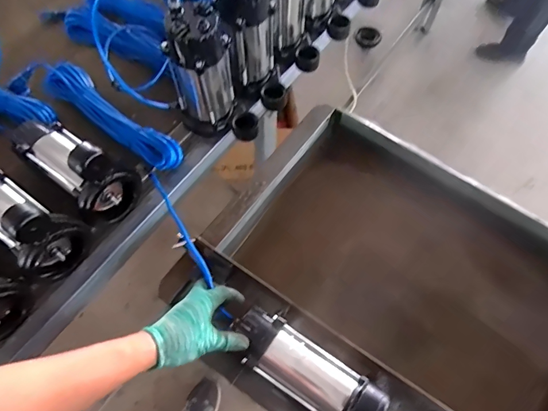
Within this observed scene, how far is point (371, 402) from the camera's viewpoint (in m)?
0.455

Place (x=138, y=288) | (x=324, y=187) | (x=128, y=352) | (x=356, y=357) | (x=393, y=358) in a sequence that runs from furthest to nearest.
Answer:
(x=138, y=288)
(x=324, y=187)
(x=393, y=358)
(x=356, y=357)
(x=128, y=352)

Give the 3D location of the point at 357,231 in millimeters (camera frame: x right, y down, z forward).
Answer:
(194, 63, 903)

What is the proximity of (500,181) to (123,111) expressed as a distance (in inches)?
47.67

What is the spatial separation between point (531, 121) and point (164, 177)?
81.69 inches

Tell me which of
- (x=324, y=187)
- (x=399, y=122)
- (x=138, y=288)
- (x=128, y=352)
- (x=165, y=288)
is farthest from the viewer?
(x=399, y=122)

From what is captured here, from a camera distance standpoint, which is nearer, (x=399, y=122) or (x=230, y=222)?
(x=230, y=222)

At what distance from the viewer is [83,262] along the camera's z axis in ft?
2.329

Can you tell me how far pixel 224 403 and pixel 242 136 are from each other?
95.6 cm

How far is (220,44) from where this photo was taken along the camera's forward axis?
696mm

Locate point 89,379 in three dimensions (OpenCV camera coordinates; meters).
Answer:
(-0.205, 0.194, 0.429)

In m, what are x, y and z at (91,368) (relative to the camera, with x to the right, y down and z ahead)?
(-0.204, 0.182, 0.431)

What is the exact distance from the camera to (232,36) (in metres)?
0.791

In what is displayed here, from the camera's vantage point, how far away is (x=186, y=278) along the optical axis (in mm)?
723

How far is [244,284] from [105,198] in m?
0.292

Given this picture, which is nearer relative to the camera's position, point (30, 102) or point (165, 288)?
point (165, 288)

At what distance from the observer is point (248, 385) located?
62.0 centimetres

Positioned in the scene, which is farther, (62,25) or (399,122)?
(399,122)

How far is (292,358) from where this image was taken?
0.546 m

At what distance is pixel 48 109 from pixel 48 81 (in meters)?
0.057

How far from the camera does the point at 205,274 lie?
617 millimetres

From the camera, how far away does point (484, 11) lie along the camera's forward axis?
234.4cm

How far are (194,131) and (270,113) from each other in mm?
227
